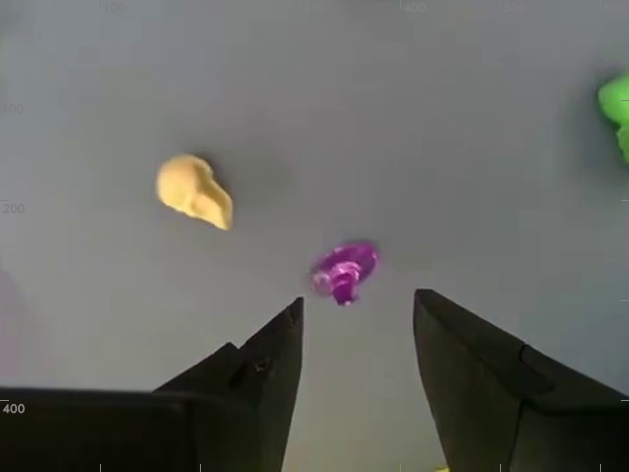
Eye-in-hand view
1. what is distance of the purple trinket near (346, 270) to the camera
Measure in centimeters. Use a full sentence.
Looking through the camera, the purple trinket near (346, 270) is about 13.5 centimeters away.
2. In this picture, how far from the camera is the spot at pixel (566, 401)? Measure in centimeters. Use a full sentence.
In this image, the depth of the spot at pixel (566, 401) is roughly 5.7 centimeters.
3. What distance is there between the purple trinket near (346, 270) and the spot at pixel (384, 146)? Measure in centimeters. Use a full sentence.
The real-world distance between the purple trinket near (346, 270) and the spot at pixel (384, 146) is approximately 4.0 centimeters.
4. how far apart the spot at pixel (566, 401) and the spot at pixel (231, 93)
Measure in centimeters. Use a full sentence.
distance from the spot at pixel (566, 401) to the spot at pixel (231, 93) is roughly 10.7 centimeters
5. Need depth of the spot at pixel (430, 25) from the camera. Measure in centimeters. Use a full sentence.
The z-distance from the camera to the spot at pixel (430, 25) is 11.2 centimeters.
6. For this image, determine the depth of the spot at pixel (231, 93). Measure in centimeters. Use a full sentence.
The image puts the spot at pixel (231, 93) at a depth of 12.1 centimeters.
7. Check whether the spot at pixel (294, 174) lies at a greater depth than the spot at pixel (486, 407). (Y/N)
Y
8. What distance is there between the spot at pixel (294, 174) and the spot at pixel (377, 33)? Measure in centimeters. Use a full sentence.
As the crow flies, the spot at pixel (294, 174) to the spot at pixel (377, 33) is 4.5 centimeters.
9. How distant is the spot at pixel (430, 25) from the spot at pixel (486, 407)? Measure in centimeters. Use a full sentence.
In the real scene, the spot at pixel (486, 407) and the spot at pixel (430, 25) are separated by 9.4 centimeters, point to point.
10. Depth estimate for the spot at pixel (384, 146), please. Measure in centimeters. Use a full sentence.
Along the camera's viewing axis, the spot at pixel (384, 146) is 12.4 centimeters out.
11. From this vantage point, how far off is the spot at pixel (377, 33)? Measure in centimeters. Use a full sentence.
Looking through the camera, the spot at pixel (377, 33) is about 11.3 centimeters away.
